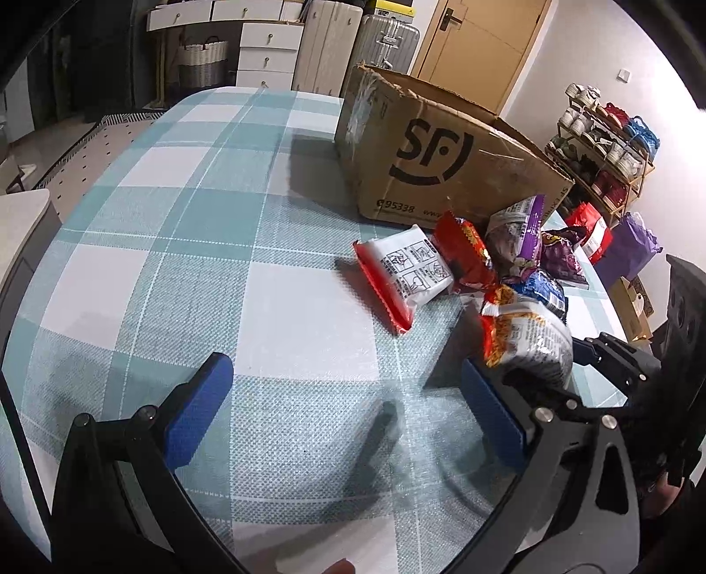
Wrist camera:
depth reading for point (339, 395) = 13 cm
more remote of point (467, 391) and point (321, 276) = point (321, 276)
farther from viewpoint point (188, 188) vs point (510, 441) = point (188, 188)
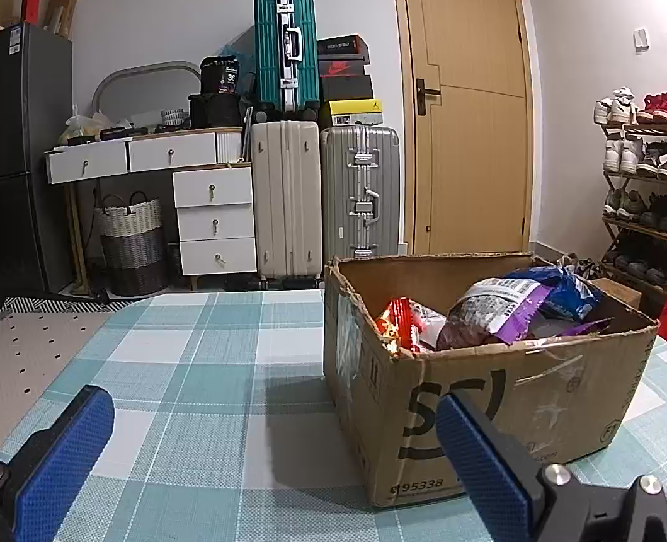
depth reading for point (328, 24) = 184 cm
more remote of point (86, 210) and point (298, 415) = point (86, 210)
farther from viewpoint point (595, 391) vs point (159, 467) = point (159, 467)
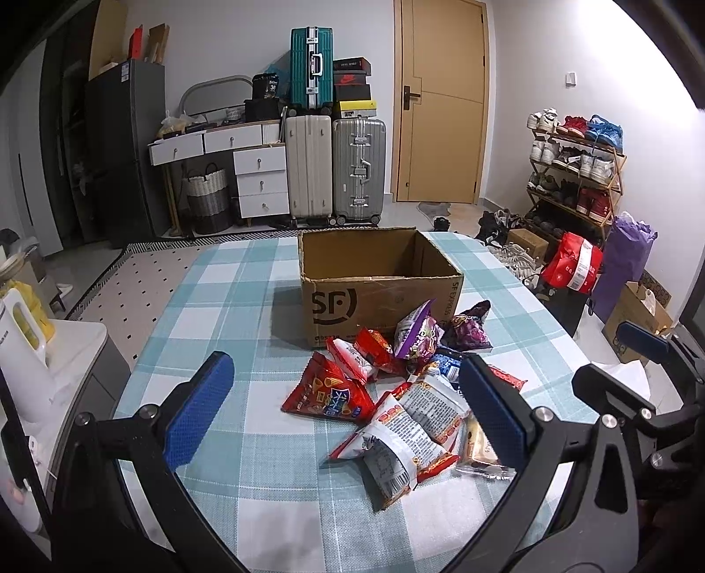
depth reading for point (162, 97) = 143 cm
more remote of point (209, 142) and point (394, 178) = point (394, 178)
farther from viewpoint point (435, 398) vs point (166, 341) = point (166, 341)
